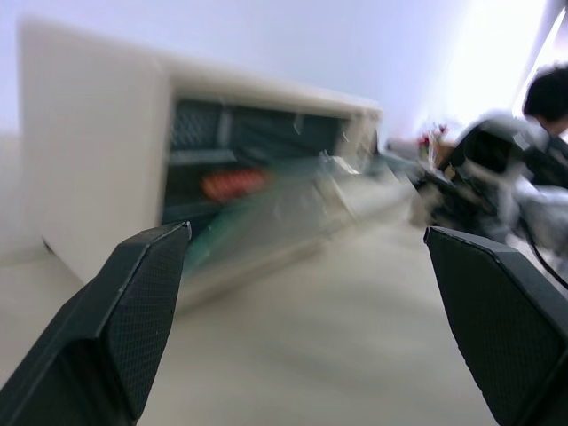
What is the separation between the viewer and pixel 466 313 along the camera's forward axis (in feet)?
0.26

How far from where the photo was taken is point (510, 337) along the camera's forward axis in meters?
0.07

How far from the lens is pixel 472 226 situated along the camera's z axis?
33.1 cm

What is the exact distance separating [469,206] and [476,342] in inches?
11.49

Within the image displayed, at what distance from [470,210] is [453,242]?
0.28 metres

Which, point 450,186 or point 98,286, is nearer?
point 98,286

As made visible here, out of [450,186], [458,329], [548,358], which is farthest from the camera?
[450,186]

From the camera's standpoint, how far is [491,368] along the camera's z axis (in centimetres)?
7.1

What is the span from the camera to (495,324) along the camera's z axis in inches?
2.76

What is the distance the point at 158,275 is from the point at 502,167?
1.067ft

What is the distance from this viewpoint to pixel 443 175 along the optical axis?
1.128 ft

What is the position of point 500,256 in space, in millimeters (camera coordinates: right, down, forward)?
(45, 9, 73)

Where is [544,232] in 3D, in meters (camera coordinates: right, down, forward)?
(0.251, 0.017, 0.332)

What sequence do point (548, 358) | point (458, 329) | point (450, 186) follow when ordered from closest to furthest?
point (548, 358), point (458, 329), point (450, 186)

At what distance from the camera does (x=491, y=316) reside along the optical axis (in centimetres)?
7.1

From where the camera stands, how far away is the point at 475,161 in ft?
1.05

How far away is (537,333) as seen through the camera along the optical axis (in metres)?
0.06

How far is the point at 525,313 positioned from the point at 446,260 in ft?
0.09

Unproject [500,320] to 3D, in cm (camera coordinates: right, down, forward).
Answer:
(4.3, 2.1, 6.9)

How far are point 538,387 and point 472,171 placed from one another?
11.75 inches

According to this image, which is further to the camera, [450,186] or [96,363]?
[450,186]
